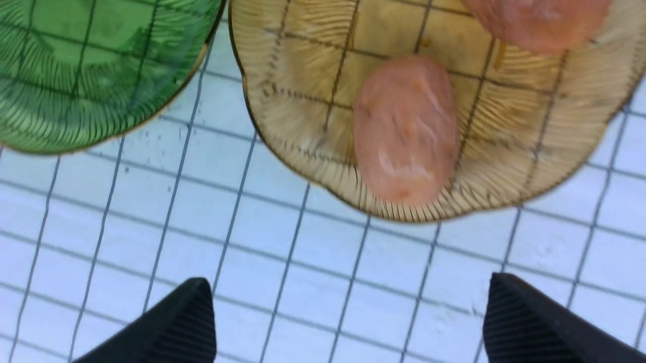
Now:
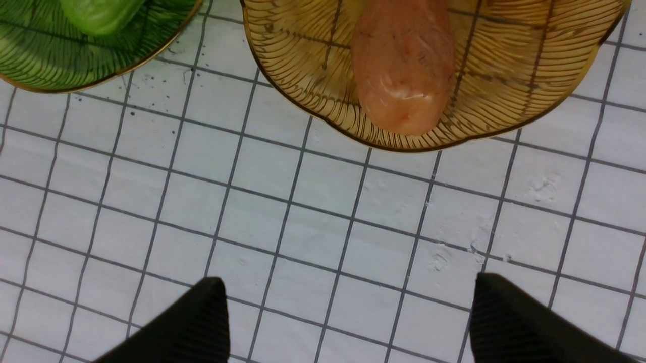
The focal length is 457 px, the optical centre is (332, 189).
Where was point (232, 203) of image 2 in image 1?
[229, 261]
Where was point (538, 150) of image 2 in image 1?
[542, 216]
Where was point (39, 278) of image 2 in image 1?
[32, 332]
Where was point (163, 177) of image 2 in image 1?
[158, 234]
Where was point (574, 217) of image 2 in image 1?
[577, 281]
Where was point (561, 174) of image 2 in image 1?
[565, 240]
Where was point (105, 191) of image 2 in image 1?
[99, 247]
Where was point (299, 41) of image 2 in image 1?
[300, 101]
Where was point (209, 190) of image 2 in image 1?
[206, 247]
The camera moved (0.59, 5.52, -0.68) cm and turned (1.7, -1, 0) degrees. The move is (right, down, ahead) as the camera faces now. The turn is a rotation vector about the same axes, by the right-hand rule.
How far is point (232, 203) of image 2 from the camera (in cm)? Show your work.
In image 1: (229, 261)
Lens distortion: small
Corrected for the turn = (229, 261) rotated by (-1.7, 1, 0) degrees = (237, 275)
Disparity in y = 275 − 203 = 72 px
Pixels from centre = 275 − 189 = 86 px
Depth = (focal length × move down − pixels from centre × move ahead) ÷ disparity = (457 × 5.52 − 86 × (-0.68)) ÷ 72 = (2522.64 − (-58.48)) ÷ 72 = 2581.12 ÷ 72 = 35.8 cm
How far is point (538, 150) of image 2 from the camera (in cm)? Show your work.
In image 1: (542, 216)
Lens distortion: small
Corrected for the turn = (542, 216) rotated by (-1.7, 1, 0) degrees = (552, 230)
Disparity in y = 230 − 150 = 80 px
Pixels from centre = 230 − 189 = 41 px
Depth = (focal length × move down − pixels from centre × move ahead) ÷ disparity = (457 × 5.52 − 41 × (-0.68)) ÷ 80 = (2522.64 − (-27.88)) ÷ 80 = 2550.52 ÷ 80 = 31.9 cm
